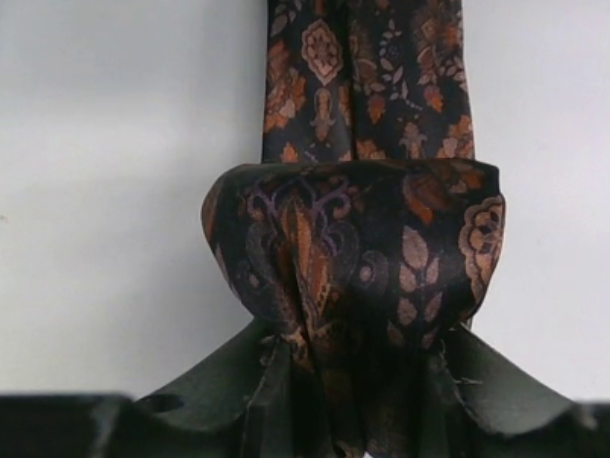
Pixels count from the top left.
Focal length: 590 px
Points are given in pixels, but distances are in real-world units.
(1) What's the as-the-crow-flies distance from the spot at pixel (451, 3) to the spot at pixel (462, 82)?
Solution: They're about 2.7 centimetres apart.
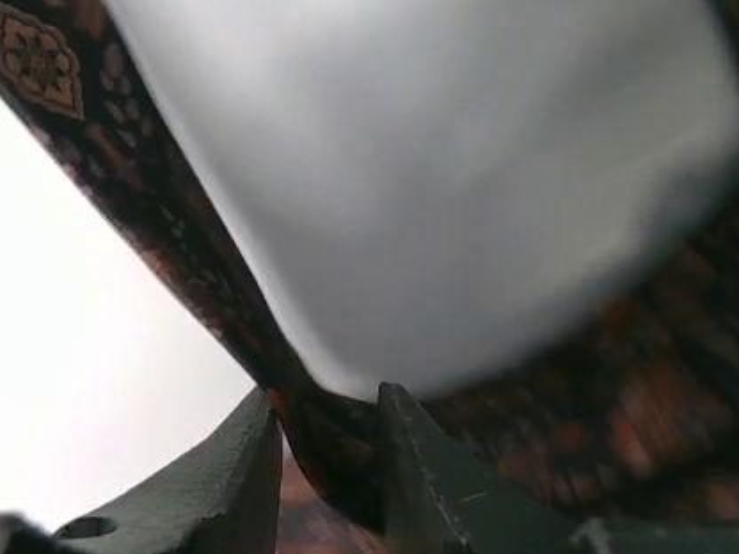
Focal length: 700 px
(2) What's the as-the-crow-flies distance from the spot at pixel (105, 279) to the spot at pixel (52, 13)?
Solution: They're about 6.1 centimetres apart.
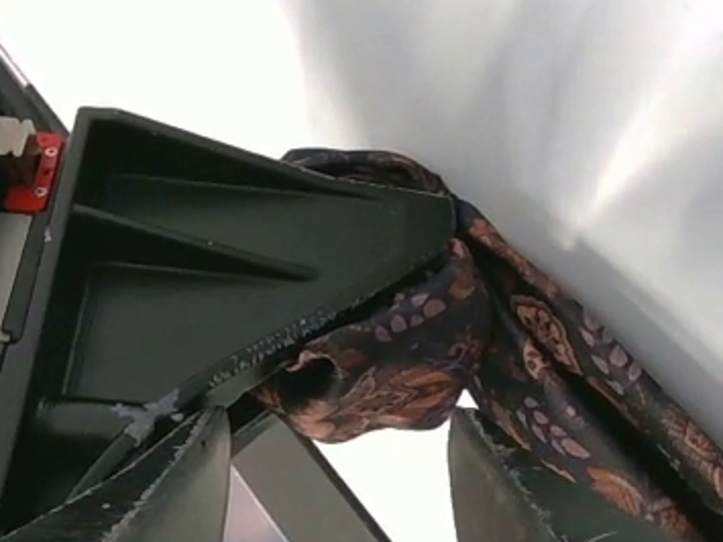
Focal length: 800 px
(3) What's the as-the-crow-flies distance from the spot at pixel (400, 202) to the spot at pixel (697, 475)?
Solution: They're about 7.8 centimetres apart.
